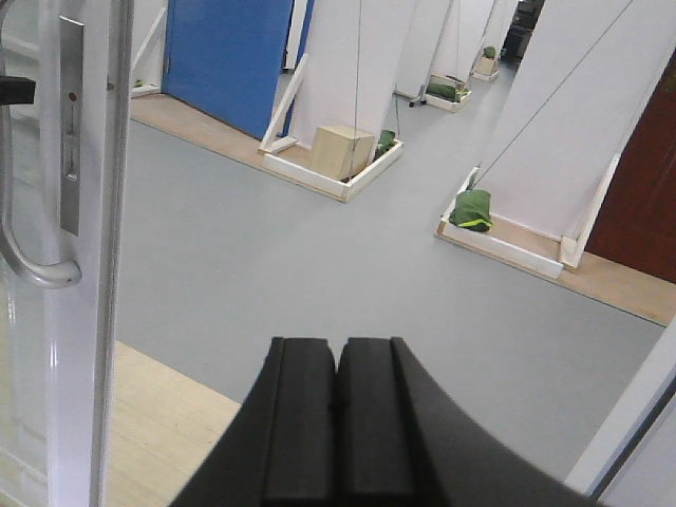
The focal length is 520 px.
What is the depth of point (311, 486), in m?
0.070
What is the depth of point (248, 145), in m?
3.236
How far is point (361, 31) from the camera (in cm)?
302.3
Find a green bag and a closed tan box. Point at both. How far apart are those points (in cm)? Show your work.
Green bag: pixel (471, 208), depth ≈ 275.0 cm
Closed tan box: pixel (341, 150), depth ≈ 284.1 cm
Gap in the image plane ≈ 75.4 cm
Depth gap = 284.1 - 275.0 = 9.1 cm
Straight-line distance = √(gap in the image plane² + depth gap²) = √(75.4² + 9.1²) = 75.9 cm
